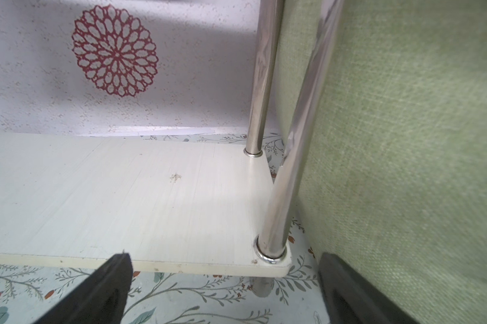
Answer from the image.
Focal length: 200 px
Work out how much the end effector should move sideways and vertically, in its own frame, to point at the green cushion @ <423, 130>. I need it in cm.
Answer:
8.6 cm to the right; 5.6 cm up
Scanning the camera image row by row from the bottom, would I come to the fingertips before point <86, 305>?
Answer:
No
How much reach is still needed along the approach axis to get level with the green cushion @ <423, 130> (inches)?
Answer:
Roughly 0.8 in
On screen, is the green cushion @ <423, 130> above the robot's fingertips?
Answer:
Yes
